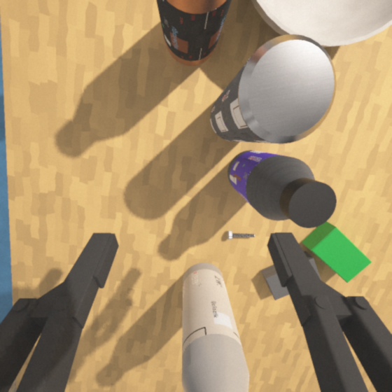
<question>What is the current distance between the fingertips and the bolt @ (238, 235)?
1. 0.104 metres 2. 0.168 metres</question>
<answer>2. 0.168 metres</answer>
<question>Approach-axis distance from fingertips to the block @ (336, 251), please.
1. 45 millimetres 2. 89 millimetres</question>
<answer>2. 89 millimetres</answer>
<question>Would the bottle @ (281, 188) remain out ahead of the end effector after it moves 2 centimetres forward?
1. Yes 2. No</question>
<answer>1. Yes</answer>
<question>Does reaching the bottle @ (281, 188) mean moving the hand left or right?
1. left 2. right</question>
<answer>2. right</answer>
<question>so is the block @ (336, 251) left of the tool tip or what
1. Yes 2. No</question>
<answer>2. No</answer>
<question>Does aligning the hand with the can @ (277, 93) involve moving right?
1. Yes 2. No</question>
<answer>1. Yes</answer>
